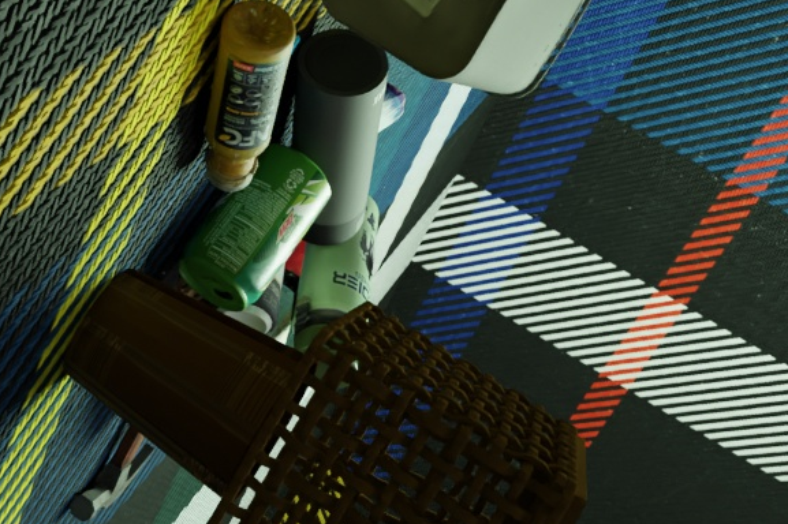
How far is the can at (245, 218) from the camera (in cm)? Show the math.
Edges: (309, 157), (202, 299)
Actual size across the line of sight ≈ 16.2 cm
Apparent size = sqrt((309 - 202)^2 + (299 - 157)^2) = 178 px
Focal length ≈ 1250 px
Depth = focal length * actual size / apparent size = 1250 * 16.2 / 178 = 113.8 cm
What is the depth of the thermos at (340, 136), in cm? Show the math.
Edges: (344, 29), (330, 245)
Actual size across the line of sight ≈ 20.9 cm
Apparent size = sqrt((344 - 330)^2 + (245 - 29)^2) = 216 px
Depth = focal length * actual size / apparent size = 1250 * 20.9 / 216 = 120.9 cm
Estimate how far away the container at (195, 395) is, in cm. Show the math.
Edges: (84, 315), (268, 429)
Actual size across the line of sight ≈ 17.2 cm
Apparent size = sqrt((268 - 84)^2 + (429 - 315)^2) = 216 px
Depth = focal length * actual size / apparent size = 1250 * 17.2 / 216 = 99.5 cm
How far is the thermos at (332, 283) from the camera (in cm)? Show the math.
Edges: (371, 197), (297, 349)
Actual size across the line of sight ≈ 17.4 cm
Apparent size = sqrt((371 - 297)^2 + (349 - 197)^2) = 169 px
Depth = focal length * actual size / apparent size = 1250 * 17.4 / 169 = 128.7 cm
